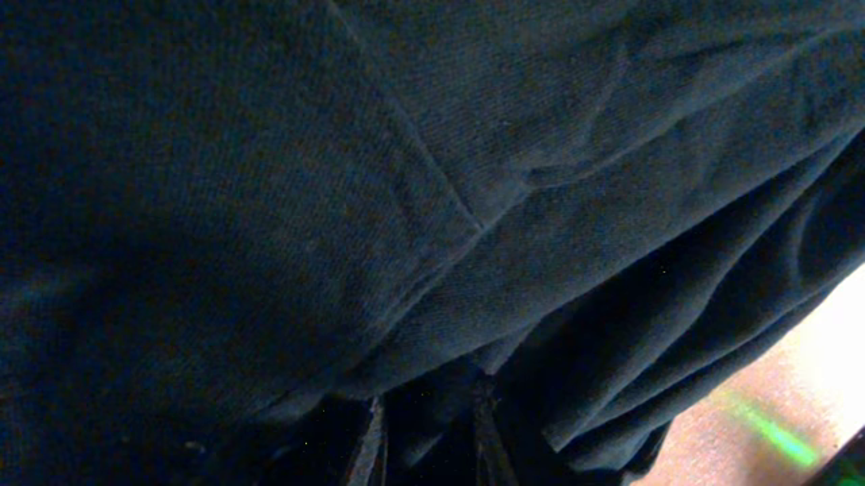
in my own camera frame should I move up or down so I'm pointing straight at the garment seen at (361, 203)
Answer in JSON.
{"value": "up"}
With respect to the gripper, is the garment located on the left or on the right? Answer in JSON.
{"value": "left"}
